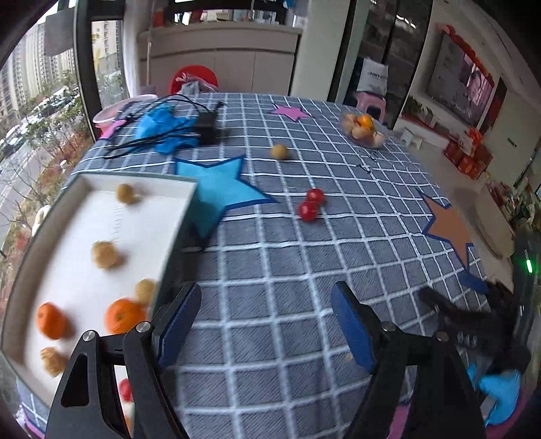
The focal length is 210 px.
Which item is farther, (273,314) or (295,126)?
(295,126)

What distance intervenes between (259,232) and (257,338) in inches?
4.32

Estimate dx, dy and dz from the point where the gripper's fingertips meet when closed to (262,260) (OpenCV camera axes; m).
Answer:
(-0.003, -0.005, 0.074)

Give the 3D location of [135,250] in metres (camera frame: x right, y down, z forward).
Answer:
(-0.137, 0.020, 0.187)

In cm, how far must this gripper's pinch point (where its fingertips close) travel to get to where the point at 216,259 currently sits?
8.4

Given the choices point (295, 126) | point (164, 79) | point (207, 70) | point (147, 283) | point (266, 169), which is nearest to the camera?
point (147, 283)

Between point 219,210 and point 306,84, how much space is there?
1.455 m

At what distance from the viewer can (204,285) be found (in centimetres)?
18.1

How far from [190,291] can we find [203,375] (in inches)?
3.65

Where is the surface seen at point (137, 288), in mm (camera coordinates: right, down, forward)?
(-106, 48, 144)

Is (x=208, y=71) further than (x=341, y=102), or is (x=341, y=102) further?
(x=341, y=102)

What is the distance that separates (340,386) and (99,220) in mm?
317

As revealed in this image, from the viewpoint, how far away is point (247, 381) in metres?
0.135

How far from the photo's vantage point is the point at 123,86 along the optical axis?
1.054m

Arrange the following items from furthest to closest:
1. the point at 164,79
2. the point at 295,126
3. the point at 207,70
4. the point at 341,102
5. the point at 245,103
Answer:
the point at 341,102 → the point at 164,79 → the point at 207,70 → the point at 245,103 → the point at 295,126

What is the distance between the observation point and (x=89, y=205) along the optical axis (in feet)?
0.689

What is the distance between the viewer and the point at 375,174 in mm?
331

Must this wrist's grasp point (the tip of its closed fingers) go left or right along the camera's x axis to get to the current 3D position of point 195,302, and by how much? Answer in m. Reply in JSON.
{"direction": "left", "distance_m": 0.037}

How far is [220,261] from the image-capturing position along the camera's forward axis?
0.198 metres

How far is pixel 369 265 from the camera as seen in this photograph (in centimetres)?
21.1

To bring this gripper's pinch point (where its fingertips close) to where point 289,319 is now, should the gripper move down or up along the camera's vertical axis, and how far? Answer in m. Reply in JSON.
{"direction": "down", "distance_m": 0.043}

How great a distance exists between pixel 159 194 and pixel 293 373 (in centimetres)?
24.2

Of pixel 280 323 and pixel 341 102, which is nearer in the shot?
pixel 280 323

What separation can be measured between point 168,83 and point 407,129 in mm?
2452

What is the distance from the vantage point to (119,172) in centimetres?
21.2

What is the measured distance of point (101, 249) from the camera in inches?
6.08

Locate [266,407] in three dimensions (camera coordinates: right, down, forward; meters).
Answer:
(0.001, 0.141, 0.121)
